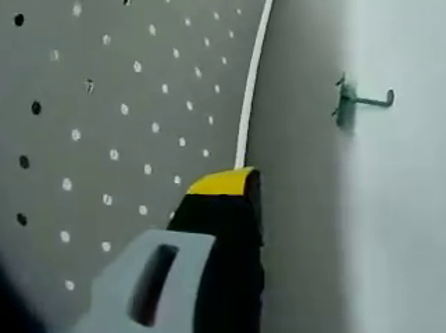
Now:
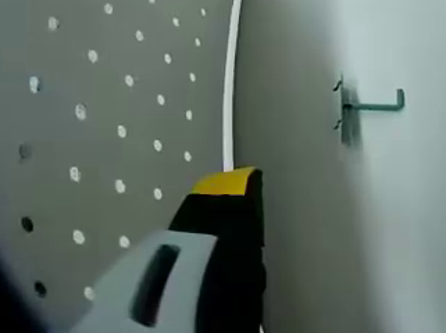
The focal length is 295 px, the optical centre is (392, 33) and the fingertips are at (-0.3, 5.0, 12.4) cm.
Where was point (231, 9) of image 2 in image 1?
[259, 19]
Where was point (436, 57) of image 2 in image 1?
[428, 66]
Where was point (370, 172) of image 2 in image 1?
[360, 156]
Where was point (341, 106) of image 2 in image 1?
[340, 97]
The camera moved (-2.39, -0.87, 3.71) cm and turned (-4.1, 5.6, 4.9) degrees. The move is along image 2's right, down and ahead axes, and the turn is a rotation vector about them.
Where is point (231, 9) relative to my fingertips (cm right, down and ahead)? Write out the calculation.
In image 1: (259, 19)
Lens distortion: too large to triangulate
Depth ≈ 23.2 cm
Right of the camera ≈ -14.2 cm
Down from the camera ≈ -2.2 cm
Offset = (right, down, depth) - fingertips = (-14.2, -2.2, 23.2) - (-0.3, 5.0, 12.4) = (-13.9, -7.2, 10.8) cm
Between the fingers? no
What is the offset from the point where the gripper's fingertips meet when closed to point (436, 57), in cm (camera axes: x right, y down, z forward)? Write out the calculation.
In image 1: (428, 66)
Lens distortion: small
With the camera's turn undone = (428, 66) rotated by (4.1, -5.6, -4.9) degrees = (401, 43)
Disparity in x = 401 - 436 = -35 px
Pixels from centre = 401 - 392 = 9 px
Depth = (focal length * move right - pixels from centre * move ahead) / disparity = (295 * (-2.39) - 9 * 3.71) / (-35) = (-705.05 - 33.39) / (-35) = -738.44 / (-35) = 21.1 cm
Right of the camera = (x - centre x) * depth / focal length = (436 - 392) * 21.1 / 295 = 3.1 cm
Down from the camera = (y - centre y) * depth / focal length = (57 - 33) * 21.1 / 295 = 1.7 cm
Offset = (right, down, depth) - fingertips = (3.1, 1.7, 21.1) - (-0.3, 5.0, 12.4) = (3.4, -3.3, 8.7) cm
Between the fingers? no
